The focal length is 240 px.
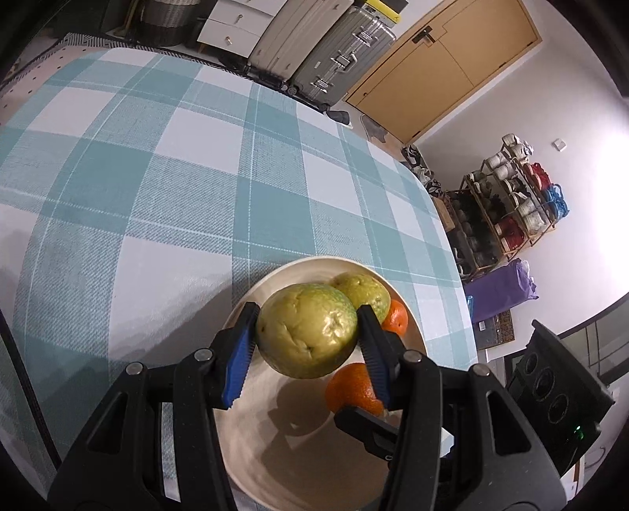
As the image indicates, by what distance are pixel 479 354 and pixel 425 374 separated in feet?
6.116

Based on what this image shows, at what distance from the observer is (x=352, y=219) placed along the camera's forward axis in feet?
0.860

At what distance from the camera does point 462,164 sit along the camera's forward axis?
1.792 metres

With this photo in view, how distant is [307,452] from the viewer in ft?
0.386

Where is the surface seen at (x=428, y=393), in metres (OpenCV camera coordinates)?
(0.036, 0.044, 0.056)

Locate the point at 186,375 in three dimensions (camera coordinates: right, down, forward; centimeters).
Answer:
(-3.9, 4.2, 6.2)

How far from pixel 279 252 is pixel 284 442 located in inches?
5.46

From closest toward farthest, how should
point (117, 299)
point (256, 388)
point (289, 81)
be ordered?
point (117, 299) → point (256, 388) → point (289, 81)

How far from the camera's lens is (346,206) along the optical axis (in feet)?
0.871

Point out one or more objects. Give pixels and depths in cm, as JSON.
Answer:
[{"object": "yellow-green fruit", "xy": [309, 330], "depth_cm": 9.2}]

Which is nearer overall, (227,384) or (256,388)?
(227,384)

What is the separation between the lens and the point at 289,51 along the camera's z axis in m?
1.045

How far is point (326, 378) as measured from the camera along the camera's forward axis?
153mm

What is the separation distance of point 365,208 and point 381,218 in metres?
0.031

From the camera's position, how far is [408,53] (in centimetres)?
136.7

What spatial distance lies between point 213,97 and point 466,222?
1.718 metres

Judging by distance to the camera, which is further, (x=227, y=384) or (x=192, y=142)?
(x=192, y=142)

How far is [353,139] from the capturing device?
1.198ft
